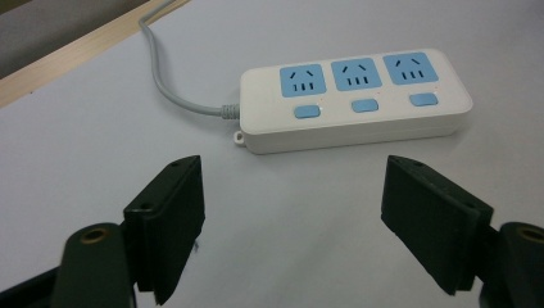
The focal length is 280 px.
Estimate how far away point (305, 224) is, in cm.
19.1
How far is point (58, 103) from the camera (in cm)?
28.4
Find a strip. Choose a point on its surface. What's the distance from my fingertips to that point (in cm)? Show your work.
Where the fingertips would meet: pixel (295, 172), depth ≈ 11.4 cm
Strip: pixel (355, 99), depth ≈ 20.7 cm
Forward = object depth - fingertip depth = 20.7 - 11.4 = 9.3 cm
Right of the fingertips ≈ 5.3 cm
Down from the fingertips ≈ -4.8 cm
Distance = √(forward² + right² + down²) = √(9.3² + 5.3² + (-4.8)²) = 11.7 cm
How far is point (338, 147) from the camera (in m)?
0.222
